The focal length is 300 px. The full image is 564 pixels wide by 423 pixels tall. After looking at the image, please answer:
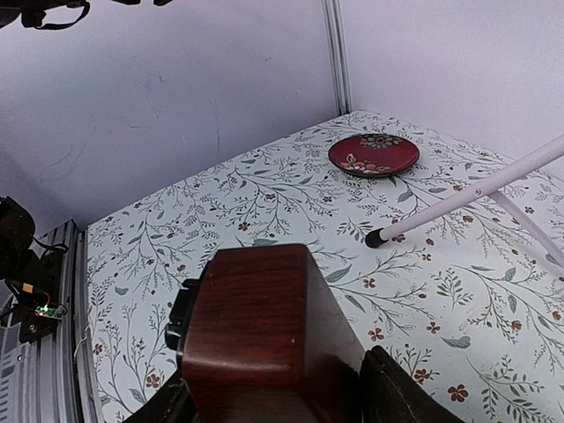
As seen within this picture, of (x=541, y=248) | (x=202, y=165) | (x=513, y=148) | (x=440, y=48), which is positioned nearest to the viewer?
(x=541, y=248)

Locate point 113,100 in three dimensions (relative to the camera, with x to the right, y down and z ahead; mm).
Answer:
(-333, -215, 497)

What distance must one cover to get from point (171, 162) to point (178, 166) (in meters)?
0.019

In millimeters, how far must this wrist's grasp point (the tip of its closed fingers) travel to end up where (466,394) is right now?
194

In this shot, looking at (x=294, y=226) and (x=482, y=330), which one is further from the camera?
(x=294, y=226)

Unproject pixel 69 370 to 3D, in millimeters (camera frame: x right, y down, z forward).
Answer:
(-250, 187, 253)

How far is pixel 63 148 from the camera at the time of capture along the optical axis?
48.0cm

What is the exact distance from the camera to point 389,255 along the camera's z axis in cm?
32.4

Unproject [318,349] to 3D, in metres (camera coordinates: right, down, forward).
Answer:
(0.007, 0.029, 0.058)

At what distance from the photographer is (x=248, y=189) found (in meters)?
0.500

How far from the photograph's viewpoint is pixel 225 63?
58.3cm

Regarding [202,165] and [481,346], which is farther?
[202,165]

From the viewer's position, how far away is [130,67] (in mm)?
487

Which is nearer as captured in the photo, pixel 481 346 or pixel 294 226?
pixel 481 346

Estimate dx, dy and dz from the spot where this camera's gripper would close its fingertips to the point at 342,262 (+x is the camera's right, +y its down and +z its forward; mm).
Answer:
(65, 7, 237)

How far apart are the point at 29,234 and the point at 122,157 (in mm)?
274

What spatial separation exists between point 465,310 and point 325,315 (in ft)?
0.821

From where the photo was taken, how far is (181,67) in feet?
1.776

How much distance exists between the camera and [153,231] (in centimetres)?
44.6

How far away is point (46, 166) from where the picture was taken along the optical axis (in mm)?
471

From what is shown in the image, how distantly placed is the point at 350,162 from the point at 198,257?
0.955 ft

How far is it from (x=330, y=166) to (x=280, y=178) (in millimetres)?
89

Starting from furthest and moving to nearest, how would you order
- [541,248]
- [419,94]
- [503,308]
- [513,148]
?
1. [419,94]
2. [513,148]
3. [541,248]
4. [503,308]

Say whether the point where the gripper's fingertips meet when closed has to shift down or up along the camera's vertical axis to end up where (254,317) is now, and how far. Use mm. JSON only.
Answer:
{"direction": "up", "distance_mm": 31}

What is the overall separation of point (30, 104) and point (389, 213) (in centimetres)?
65.5

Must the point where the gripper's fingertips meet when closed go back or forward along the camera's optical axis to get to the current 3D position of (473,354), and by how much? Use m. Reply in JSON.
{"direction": "forward", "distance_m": 0.111}

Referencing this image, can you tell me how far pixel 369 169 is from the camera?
470 mm
